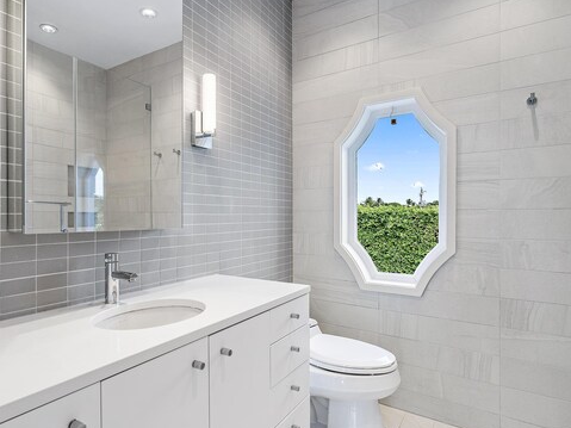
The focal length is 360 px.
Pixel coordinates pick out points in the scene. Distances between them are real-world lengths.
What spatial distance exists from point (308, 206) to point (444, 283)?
0.96m

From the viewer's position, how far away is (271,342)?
138 cm

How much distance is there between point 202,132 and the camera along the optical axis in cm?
174

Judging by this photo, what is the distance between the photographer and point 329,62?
2508mm

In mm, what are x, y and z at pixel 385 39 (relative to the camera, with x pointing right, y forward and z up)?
(612, 2334, 1087)

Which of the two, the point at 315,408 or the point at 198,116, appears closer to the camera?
the point at 198,116

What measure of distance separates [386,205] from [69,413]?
2.23 m

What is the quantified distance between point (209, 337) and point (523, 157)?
184 centimetres

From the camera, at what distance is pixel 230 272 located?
6.64ft

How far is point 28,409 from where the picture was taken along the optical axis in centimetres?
61

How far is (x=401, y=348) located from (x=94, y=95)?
215 centimetres

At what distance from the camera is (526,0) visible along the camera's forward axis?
78.9 inches

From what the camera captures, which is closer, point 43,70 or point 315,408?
point 43,70

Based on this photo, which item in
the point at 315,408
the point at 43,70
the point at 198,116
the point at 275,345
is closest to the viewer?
the point at 43,70

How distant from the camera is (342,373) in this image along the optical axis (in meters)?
1.82

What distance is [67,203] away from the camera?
1169 mm

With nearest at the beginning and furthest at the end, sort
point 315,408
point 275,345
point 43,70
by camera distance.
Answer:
point 43,70 → point 275,345 → point 315,408

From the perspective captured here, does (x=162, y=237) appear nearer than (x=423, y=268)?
Yes

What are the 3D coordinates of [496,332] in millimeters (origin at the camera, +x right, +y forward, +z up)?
(1112, 2069, -630)

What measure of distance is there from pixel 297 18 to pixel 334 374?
2.36 metres

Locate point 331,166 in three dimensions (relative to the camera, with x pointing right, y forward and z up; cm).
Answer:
(30, 251, 32)

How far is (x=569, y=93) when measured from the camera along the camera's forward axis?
191 cm

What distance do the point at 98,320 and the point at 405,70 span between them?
2.14m
